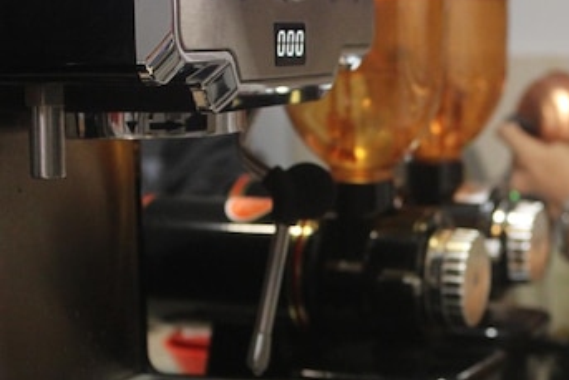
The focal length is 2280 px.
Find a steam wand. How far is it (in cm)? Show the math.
Location: (286, 211)
Endpoints: (256, 374), (299, 163)
Size in the image = sqrt((299 - 256)**2 + (374 - 163)**2) = 215 px
Actual size ~ 15.5 cm
Depth = focal length * actual size / size in the image = 2280 * 15.5 / 215 = 164.4 cm
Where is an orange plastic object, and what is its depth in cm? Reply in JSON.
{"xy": [384, 82], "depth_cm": 190.8}
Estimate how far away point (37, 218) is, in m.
1.604
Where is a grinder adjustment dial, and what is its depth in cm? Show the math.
Location: (458, 276)
Endpoints: (457, 229), (460, 326)
Size in the image = sqrt((460 - 457)**2 + (326 - 229)**2) = 97 px
Actual size ~ 7.6 cm
Depth = focal length * actual size / size in the image = 2280 * 7.6 / 97 = 178.6 cm
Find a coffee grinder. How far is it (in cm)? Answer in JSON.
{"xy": [496, 219], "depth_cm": 200.9}
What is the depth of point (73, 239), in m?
1.644
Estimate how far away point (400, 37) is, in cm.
190.4
